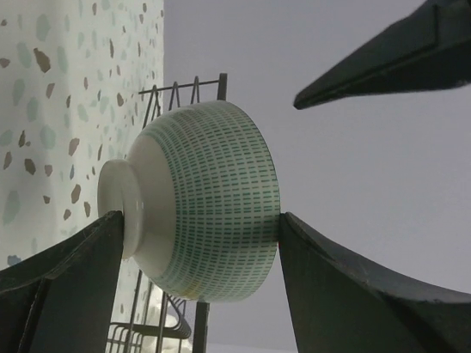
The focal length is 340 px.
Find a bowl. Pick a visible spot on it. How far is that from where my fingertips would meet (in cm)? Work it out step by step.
Where the fingertips would meet: at (199, 217), depth ≈ 14.9 cm
Bowl: at (194, 191), depth ≈ 13.9 cm
Ahead = object depth − fingertip depth = 13.9 − 14.9 = -1.0 cm
Right of the fingertips ≈ -0.2 cm
Down from the fingertips ≈ -1.2 cm
Total distance = √(ahead² + right² + down²) = √((-1.0)² + (-0.2)² + (-1.2)²) = 1.6 cm
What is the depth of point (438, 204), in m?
0.672
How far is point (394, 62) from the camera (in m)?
0.150
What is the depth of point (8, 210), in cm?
19.1
